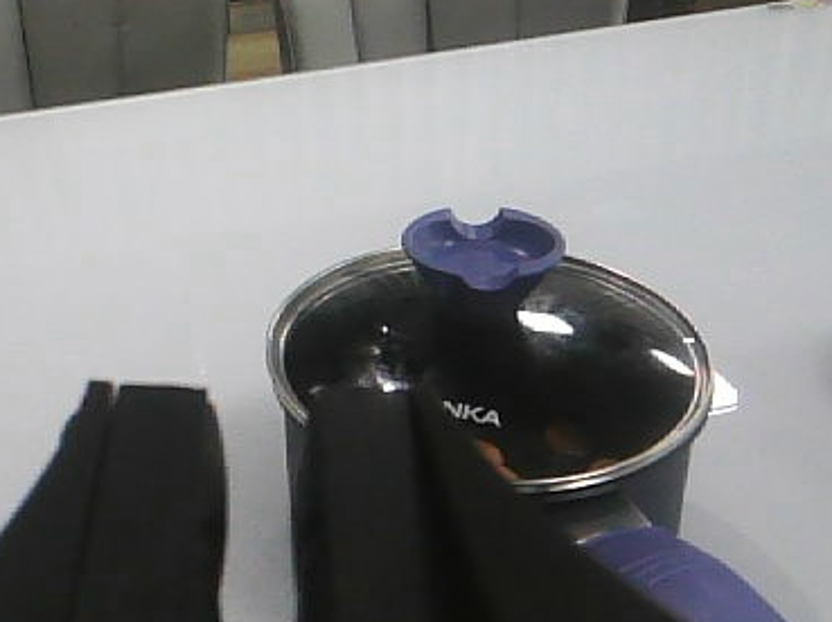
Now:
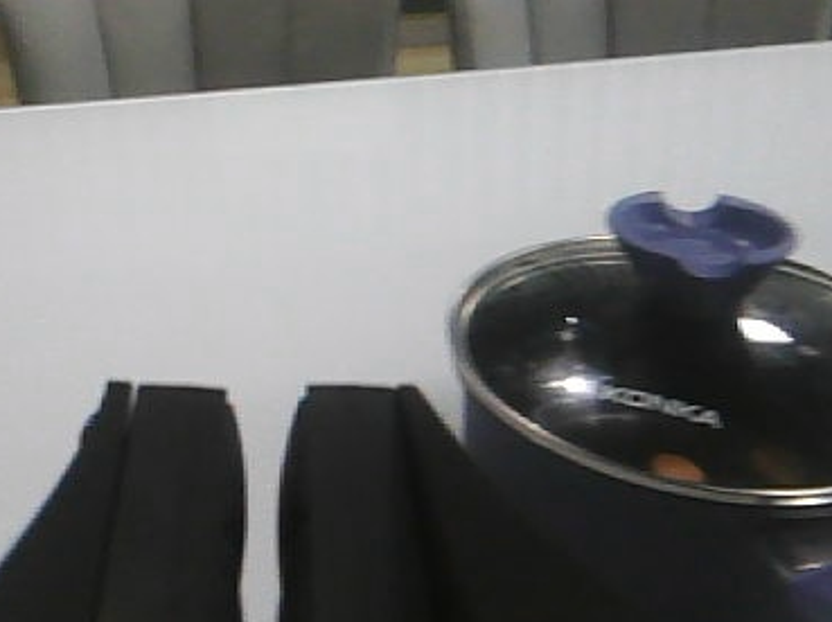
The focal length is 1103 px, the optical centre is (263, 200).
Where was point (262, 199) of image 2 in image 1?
[99, 218]
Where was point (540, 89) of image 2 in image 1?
[361, 88]
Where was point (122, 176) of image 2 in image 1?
out of view
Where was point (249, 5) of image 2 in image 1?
[80, 12]
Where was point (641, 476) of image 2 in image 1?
hidden
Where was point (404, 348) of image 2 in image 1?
[239, 358]
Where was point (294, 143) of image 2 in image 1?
[128, 157]
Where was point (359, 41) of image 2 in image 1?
[192, 43]
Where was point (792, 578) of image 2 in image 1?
[567, 553]
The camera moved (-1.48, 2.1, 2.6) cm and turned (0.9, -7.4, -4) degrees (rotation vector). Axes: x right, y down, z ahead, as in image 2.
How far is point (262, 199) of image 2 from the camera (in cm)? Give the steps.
Match in image 1: (99, 218)
Lens distortion: small
Corrected for the turn = (99, 218) rotated by (-0.9, 7.4, 4) degrees = (241, 229)
Shift in y = 229 − 199 = 30 px
Pixels from centre = 229 − 200 = 29 px
Depth = (focal length × move down − pixels from centre × move ahead) ÷ shift = (1103 × 2.1 − 29 × 2.6) ÷ 30 = (2316.3 − 75.4) ÷ 30 = 2240.9 ÷ 30 = 74.7 cm
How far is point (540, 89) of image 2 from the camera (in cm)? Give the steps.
Match in image 1: (361, 88)
Lens distortion: small
Corrected for the turn = (361, 88) rotated by (-0.9, 7.4, 4) degrees = (514, 116)
Shift in y = 116 − 89 = 27 px
Pixels from centre = 116 − 200 = -84 px
Depth = (focal length × move down − pixels from centre × move ahead) ÷ shift = (1103 × 2.1 − (-84) × 2.6) ÷ 27 = (2316.3 − (-218.4)) ÷ 27 = 2534.7 ÷ 27 = 93.9 cm
